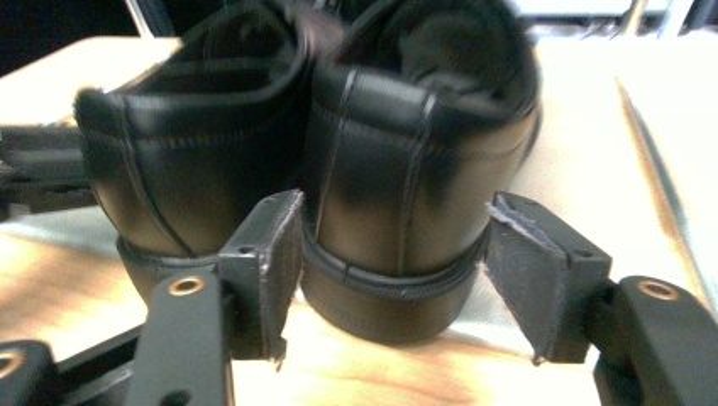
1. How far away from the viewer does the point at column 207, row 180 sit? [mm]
135 mm
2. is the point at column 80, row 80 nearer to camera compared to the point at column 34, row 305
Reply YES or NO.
NO
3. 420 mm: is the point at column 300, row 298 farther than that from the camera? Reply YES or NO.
NO
